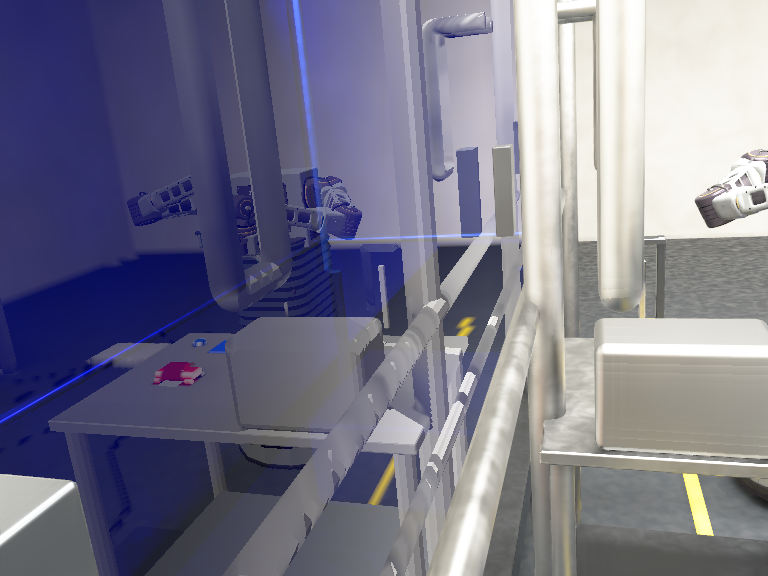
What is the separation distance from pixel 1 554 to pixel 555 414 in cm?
134.3

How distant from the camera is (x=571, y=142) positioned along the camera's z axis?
9.307 ft

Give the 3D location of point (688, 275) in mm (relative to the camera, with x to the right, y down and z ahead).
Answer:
(2314, -95, 5106)

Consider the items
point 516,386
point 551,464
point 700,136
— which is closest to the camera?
point 516,386

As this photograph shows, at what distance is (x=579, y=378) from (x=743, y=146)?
5280 mm

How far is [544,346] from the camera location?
139.8cm

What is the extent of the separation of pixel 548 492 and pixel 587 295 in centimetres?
356.3

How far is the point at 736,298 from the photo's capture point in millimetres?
4490

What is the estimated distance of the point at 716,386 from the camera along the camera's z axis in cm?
119.4

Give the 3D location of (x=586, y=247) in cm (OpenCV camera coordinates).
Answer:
(189.5, -37.9, 628.6)

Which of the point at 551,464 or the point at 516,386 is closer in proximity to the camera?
the point at 516,386

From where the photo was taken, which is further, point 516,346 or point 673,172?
point 673,172

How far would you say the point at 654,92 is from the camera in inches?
236.49

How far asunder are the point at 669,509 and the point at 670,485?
0.158 meters

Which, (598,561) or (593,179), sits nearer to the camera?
(598,561)

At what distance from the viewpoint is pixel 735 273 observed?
504.5cm

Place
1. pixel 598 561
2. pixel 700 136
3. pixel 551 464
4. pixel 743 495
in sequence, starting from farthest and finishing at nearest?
1. pixel 700 136
2. pixel 743 495
3. pixel 598 561
4. pixel 551 464

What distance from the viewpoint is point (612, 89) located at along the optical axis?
2.338 feet

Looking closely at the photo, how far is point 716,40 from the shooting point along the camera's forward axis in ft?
18.899

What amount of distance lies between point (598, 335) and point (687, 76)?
5477 millimetres

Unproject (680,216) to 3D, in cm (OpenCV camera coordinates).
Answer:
(275.0, -66.3, 623.3)

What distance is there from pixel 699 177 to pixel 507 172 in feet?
17.546

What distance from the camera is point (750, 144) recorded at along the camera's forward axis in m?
5.907
